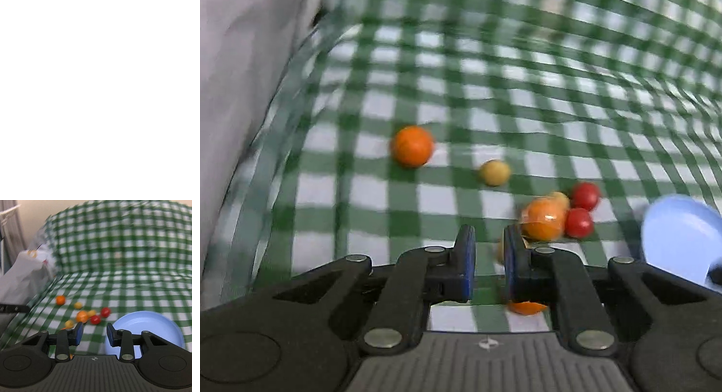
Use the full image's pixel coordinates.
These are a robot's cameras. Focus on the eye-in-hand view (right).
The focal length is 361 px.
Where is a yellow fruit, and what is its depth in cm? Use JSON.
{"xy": [495, 173], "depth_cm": 35.7}
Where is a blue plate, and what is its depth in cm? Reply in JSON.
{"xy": [690, 244], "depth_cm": 37.7}
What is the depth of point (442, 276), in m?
0.095
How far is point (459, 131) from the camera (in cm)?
40.1
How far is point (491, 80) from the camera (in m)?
0.497
